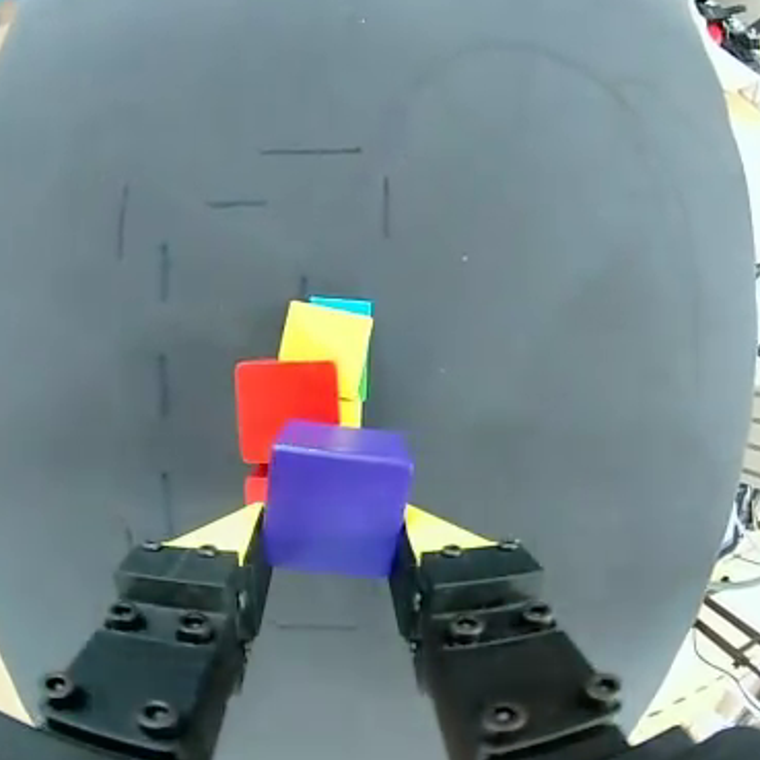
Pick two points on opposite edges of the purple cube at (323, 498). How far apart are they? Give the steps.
True size ≈ 3.1 cm
Edges: (265, 491), (404, 508)
Size in the image = √((404 - 265)² + (508 - 491)²) = 140 px
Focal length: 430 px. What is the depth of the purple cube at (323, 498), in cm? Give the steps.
Distance from the camera = focal length · true size / size in the image = 430 · 3.1 / 140 = 9.5 cm
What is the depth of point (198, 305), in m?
0.244
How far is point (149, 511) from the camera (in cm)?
24.6
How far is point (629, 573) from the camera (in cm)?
24.0
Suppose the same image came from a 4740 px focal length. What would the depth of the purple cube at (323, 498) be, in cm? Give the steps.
Distance from the camera = focal length · true size / size in the image = 4740 · 3.1 / 140 = 105.0 cm
